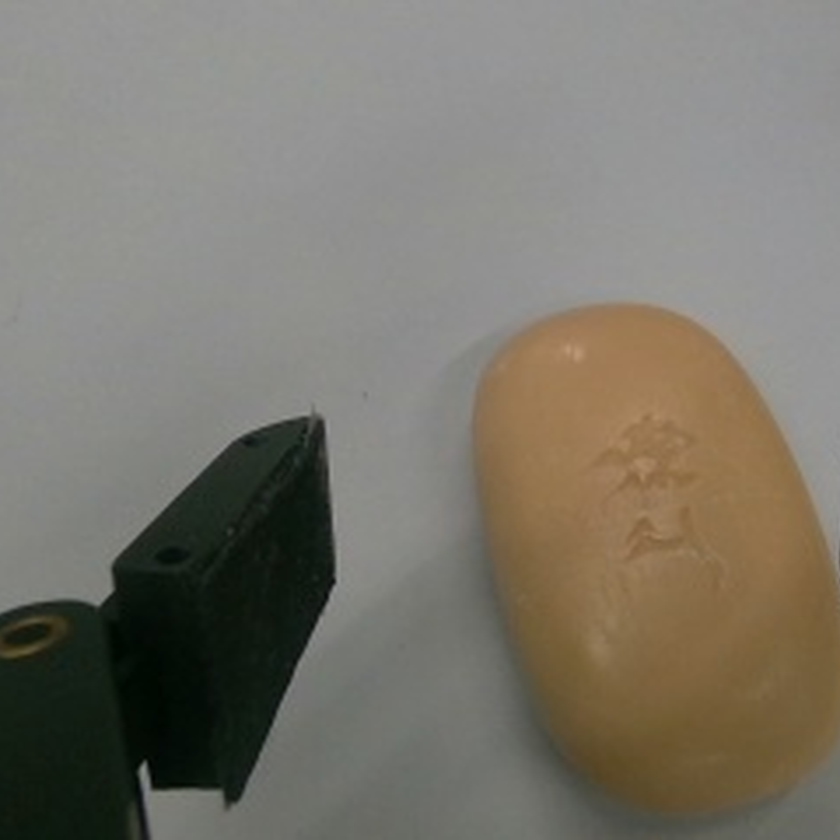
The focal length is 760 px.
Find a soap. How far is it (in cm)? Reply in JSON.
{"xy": [663, 575], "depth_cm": 11.8}
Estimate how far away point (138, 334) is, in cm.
16.4
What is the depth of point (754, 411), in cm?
13.5
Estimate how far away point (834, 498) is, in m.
0.151
